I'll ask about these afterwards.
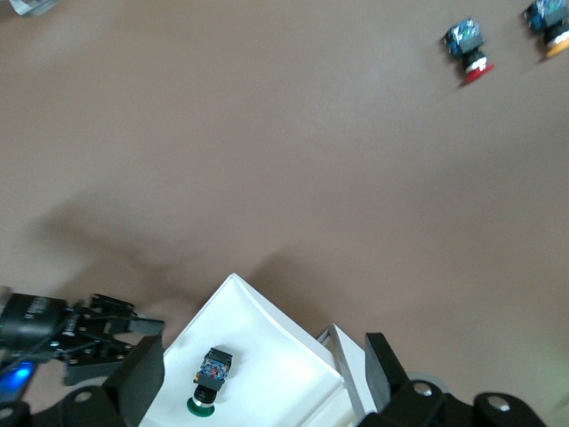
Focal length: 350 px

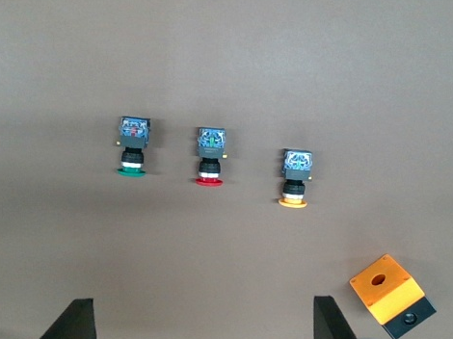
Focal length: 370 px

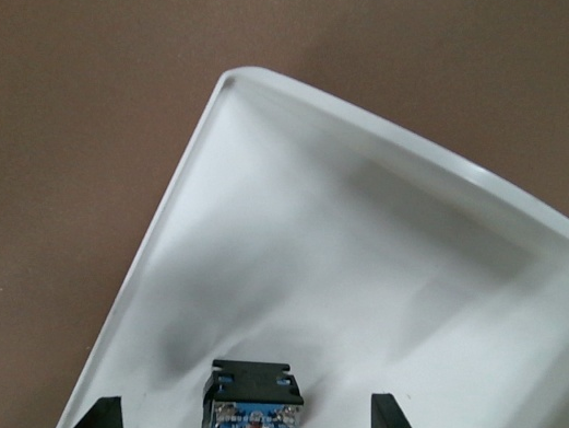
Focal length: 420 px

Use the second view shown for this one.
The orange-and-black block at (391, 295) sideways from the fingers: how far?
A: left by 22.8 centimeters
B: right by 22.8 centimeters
B
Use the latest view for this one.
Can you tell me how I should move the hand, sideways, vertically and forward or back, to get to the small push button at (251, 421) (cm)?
Right by 0.2 centimeters, down by 0.2 centimeters, back by 1.0 centimeters.
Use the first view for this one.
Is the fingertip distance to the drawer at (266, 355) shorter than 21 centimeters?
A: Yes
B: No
B
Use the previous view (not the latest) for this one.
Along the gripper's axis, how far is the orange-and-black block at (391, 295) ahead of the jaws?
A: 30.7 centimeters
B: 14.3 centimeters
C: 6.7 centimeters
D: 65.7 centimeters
A
